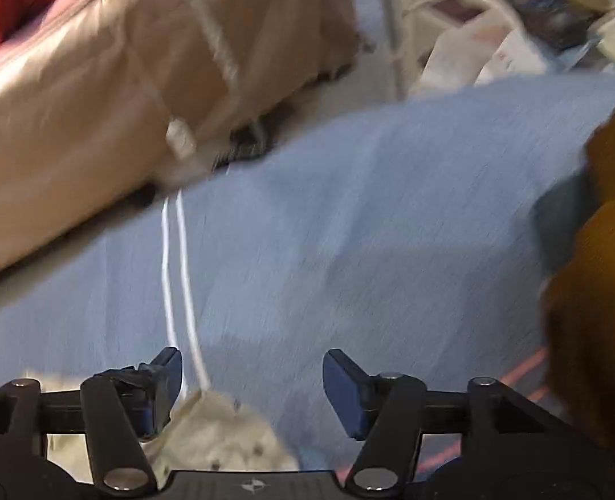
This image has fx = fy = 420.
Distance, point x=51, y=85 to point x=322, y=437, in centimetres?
84.1 centimetres
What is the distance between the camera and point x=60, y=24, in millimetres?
647 millimetres
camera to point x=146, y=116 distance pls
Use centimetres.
86.4 centimetres
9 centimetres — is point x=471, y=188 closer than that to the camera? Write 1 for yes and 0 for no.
0
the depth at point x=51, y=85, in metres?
0.698 metres
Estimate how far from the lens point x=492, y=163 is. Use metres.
0.217 metres
